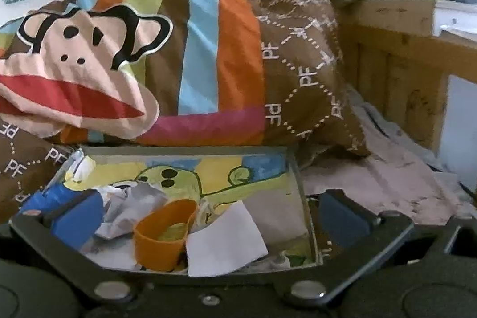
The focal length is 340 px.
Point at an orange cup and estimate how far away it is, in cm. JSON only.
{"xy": [159, 256], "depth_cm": 34.1}
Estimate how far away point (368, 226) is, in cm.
8.9
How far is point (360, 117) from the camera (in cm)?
76.8
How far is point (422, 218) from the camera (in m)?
0.371
